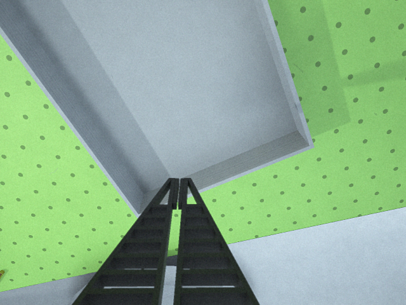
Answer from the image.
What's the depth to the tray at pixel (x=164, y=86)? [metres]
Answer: 0.222 metres
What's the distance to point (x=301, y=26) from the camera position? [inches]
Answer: 8.2 inches
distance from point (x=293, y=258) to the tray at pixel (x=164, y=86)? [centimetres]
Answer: 22.8 centimetres
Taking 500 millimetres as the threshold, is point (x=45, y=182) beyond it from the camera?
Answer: no
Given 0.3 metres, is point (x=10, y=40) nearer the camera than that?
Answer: yes
